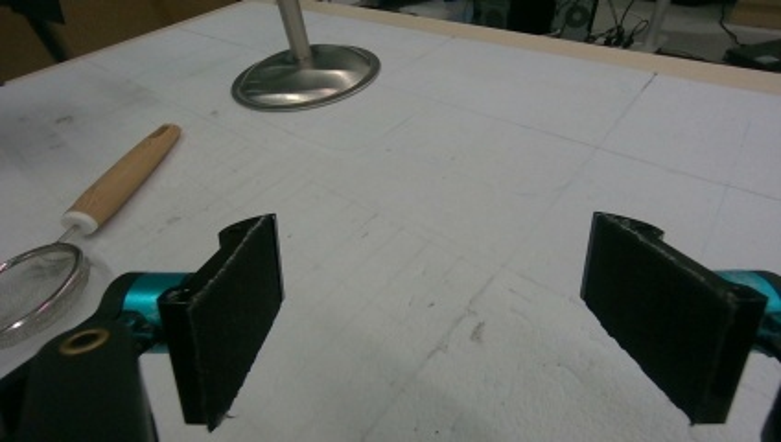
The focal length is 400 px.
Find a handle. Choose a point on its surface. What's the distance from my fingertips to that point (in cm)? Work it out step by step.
Where the fingertips would meet: at (421, 244), depth: about 11.2 cm
Handle: at (107, 196), depth: about 25.9 cm
Ahead = object depth - fingertip depth = 25.9 - 11.2 = 14.7 cm
Right of the fingertips: about -19.2 cm
Down from the fingertips: about -2.2 cm
Total distance = sqrt(ahead^2 + right^2 + down^2) = sqrt(14.7^2 + (-19.2)^2 + (-2.2)^2) = 24.3 cm
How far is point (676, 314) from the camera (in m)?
0.071
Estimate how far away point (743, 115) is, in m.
0.270
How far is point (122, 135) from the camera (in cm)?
34.9
